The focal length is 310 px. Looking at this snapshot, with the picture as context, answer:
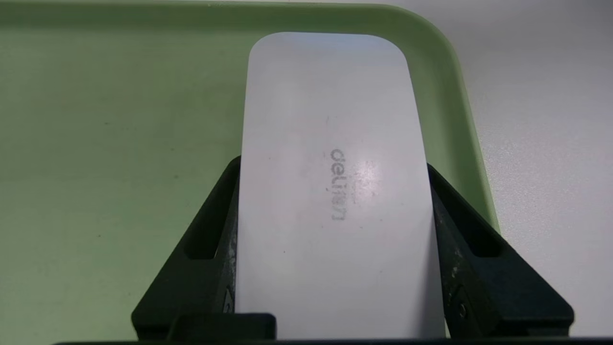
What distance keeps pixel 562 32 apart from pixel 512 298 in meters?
0.171

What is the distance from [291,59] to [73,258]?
0.113m

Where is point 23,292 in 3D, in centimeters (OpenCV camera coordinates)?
(-10.3, 4.3, 11.1)

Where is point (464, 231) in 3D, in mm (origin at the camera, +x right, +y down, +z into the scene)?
(48, 17, 93)

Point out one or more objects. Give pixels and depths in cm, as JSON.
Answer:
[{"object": "flat white box", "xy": [330, 192], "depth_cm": 10.0}]

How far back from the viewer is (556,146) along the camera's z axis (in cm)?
14.4

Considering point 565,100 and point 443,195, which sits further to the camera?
point 565,100

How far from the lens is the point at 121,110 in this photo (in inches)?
5.37

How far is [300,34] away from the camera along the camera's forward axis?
12.6 centimetres

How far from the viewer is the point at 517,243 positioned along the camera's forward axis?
12.8 centimetres

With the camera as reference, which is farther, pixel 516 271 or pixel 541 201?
pixel 541 201

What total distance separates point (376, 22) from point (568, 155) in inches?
4.37

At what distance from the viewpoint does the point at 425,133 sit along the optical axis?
0.457 ft

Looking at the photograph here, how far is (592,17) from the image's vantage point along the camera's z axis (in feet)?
0.563

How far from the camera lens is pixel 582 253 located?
12.8 cm

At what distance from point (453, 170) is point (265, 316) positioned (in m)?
0.106

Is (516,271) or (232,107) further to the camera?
(232,107)

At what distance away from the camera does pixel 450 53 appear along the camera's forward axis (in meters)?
0.142
